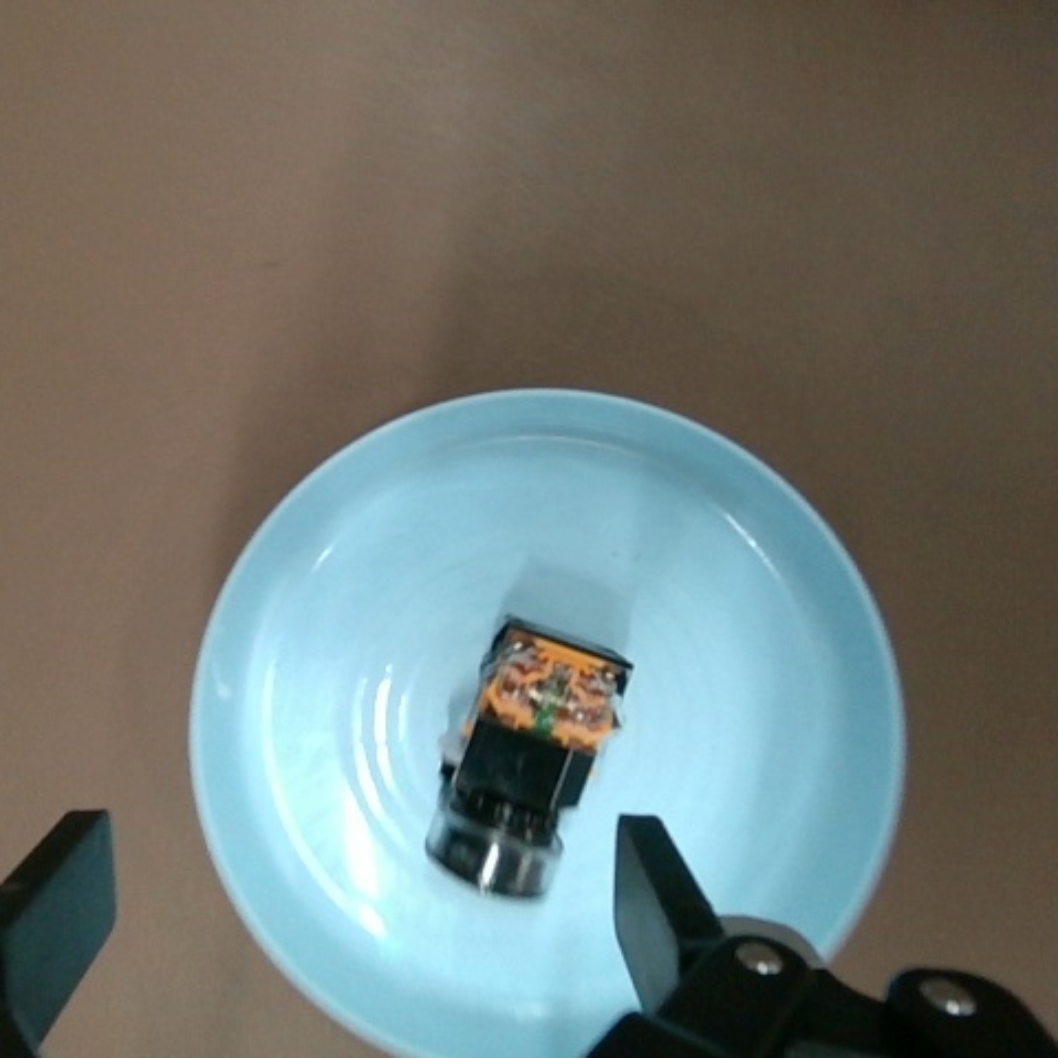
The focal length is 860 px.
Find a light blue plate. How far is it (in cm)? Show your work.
Pixel: (596, 516)
Edge pixels: (210, 849), (862, 586)
Apparent size = √((862 − 210)² + (849 − 586)²) = 703 px
Actual size ≈ 18.5 cm
Distance from the camera = focal length × actual size / apparent size = 860 × 18.5 / 703 = 22.6 cm
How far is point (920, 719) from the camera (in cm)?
23.5
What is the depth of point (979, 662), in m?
0.23
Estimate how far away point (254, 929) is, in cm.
22.9
